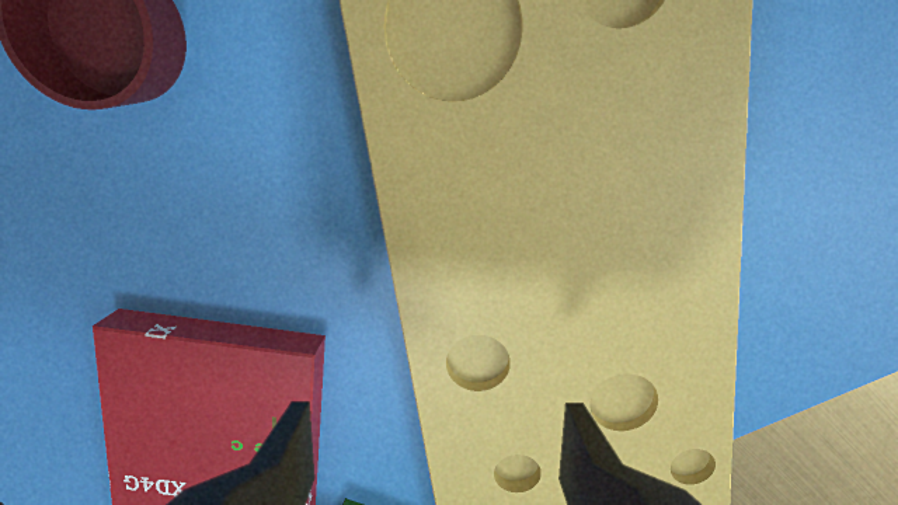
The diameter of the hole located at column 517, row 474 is 0.7 inches.
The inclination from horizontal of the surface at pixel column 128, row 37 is 0 deg.
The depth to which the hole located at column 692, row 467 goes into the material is 0.2 inches.
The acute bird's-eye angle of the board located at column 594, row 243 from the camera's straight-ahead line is 13 deg.
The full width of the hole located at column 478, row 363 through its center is 0.9 inches.
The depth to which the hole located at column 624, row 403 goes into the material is 0.2 inches.
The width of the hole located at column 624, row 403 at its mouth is 0.9 inches.
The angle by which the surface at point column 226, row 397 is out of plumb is 90 deg.
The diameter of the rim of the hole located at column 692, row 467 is 0.6 inches.
